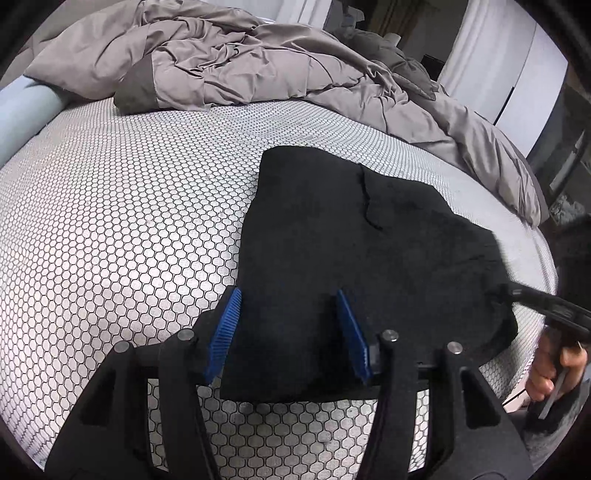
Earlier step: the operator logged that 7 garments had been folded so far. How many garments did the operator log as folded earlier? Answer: 7 garments
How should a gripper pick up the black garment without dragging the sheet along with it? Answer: Pinch just the edge of the black fabric lightly and lift it slowly straight up.
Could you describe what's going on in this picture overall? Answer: A dark piece of clothing lies on a bed covered with a white sheet in a black honeycomb-like pattern, with a bunched grey cover behind it. Black gripper jaws with blue pads reach in from the bottom, and a hand holding a dark device is visible at the right edge.
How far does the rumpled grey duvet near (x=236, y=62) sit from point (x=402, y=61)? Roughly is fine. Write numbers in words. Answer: Sixty centimetres
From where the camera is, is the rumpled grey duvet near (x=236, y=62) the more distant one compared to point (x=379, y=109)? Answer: Nope
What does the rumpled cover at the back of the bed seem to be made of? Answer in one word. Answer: Fabric
